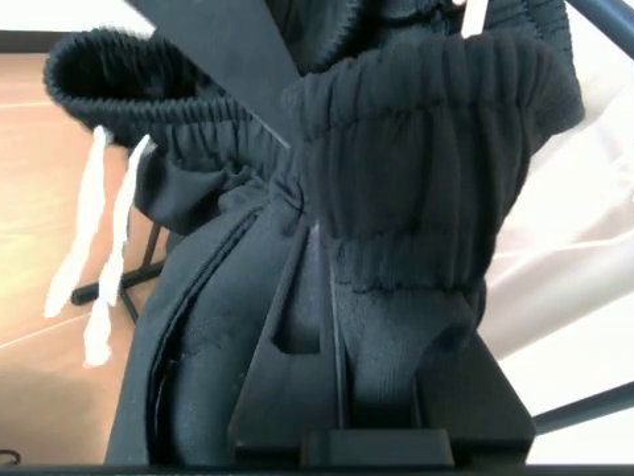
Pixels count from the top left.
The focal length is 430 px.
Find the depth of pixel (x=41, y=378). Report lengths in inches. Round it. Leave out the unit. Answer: 40
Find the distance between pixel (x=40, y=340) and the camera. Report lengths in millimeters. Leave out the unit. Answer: 1060
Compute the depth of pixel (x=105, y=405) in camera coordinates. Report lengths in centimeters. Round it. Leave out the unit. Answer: 104
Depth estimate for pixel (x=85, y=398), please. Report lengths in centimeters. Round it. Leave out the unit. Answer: 103
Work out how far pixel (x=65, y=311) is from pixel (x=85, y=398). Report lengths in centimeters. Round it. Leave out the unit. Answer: 24
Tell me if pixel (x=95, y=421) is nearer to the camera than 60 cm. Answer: no
